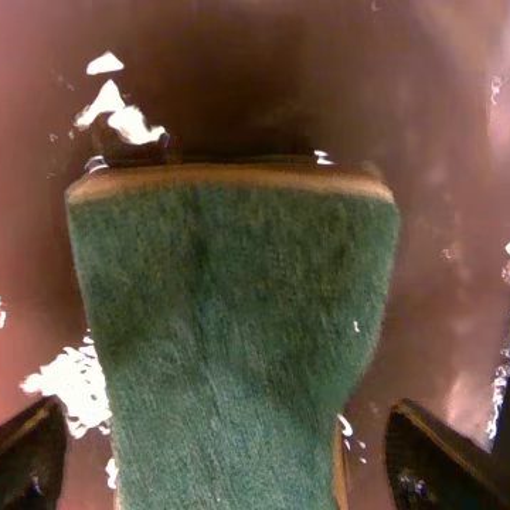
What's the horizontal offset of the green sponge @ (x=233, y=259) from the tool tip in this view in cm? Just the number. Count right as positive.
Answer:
0.2
